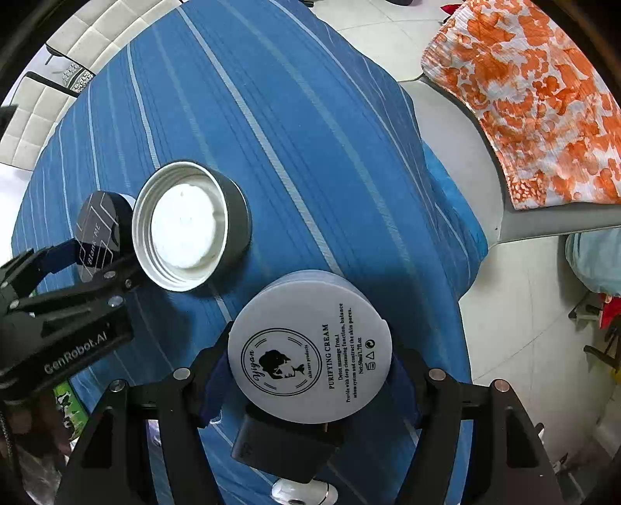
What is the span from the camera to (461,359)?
0.111 meters

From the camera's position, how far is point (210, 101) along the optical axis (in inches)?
4.32

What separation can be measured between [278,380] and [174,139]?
5.66 inches

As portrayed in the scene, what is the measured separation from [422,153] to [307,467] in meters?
0.383

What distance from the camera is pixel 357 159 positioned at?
4.15 inches

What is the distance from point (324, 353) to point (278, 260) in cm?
5.2

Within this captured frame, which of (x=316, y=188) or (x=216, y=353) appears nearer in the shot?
(x=216, y=353)

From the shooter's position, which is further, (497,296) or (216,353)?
(497,296)

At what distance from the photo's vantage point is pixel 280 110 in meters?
0.106

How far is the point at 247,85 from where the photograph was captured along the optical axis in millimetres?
106

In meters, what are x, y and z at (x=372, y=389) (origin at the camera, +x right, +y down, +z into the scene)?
(0.027, 0.052, 0.087)

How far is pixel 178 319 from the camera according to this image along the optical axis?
0.128 metres

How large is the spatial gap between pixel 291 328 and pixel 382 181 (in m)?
0.078

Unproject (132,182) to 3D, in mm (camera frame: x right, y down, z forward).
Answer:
(-119, -55, 122)

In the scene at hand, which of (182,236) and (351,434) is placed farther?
(351,434)

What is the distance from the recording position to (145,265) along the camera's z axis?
0.100 meters

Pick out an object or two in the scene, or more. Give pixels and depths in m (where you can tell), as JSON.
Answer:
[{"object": "dark box", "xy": [283, 443], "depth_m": 0.101}, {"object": "orange patterned cloth", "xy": [532, 97]}, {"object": "white cream jar", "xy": [309, 346], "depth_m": 0.082}, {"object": "blue striped tablecloth", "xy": [272, 117], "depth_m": 0.107}]

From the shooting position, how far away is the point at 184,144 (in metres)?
0.115
